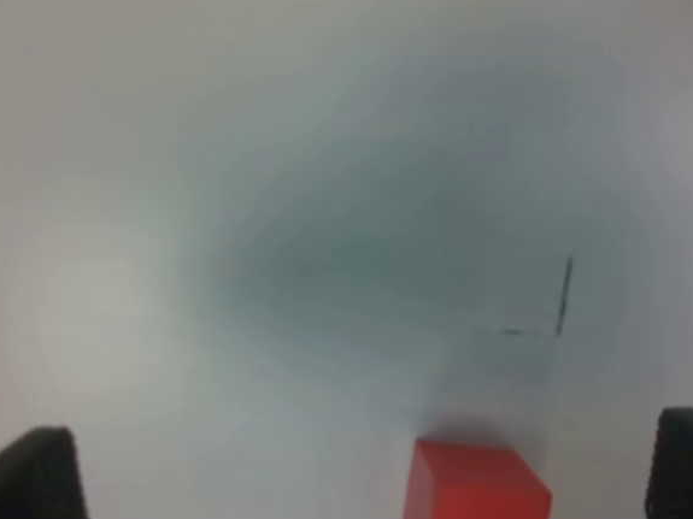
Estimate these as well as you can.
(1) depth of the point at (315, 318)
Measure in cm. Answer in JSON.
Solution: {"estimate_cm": 27}
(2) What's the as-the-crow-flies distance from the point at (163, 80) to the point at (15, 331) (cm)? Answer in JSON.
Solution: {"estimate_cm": 10}
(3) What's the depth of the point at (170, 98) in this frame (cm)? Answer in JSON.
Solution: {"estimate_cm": 26}
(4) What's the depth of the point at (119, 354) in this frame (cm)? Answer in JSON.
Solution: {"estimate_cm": 26}
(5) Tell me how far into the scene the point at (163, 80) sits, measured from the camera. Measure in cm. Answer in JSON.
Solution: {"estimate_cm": 26}
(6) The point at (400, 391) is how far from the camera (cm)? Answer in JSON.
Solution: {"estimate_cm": 28}
